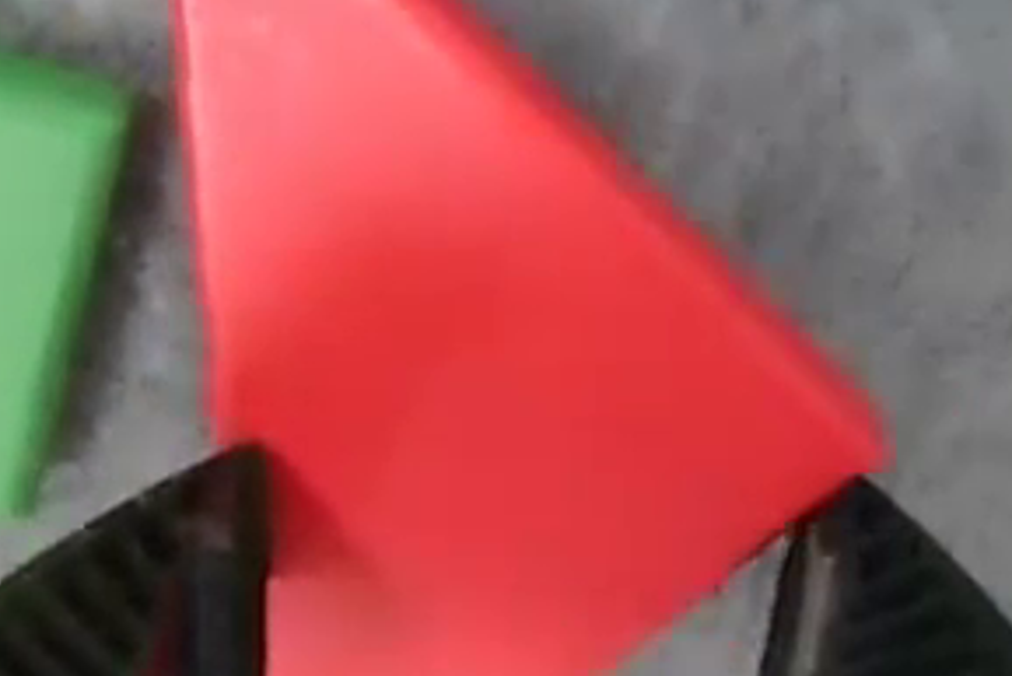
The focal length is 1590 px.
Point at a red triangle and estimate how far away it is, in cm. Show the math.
Location: (534, 415)
Edge pixels: (212, 353), (763, 302)
Size in pixels = sqrt((763 - 212)^2 + (353 - 302)^2) = 553 px
Physical size: about 3.9 cm
Depth = focal length * physical size / size in pixels = 1590 * 3.9 / 553 = 11.2 cm
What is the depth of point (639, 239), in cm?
10.6
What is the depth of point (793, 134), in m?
0.115
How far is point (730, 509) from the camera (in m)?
0.112
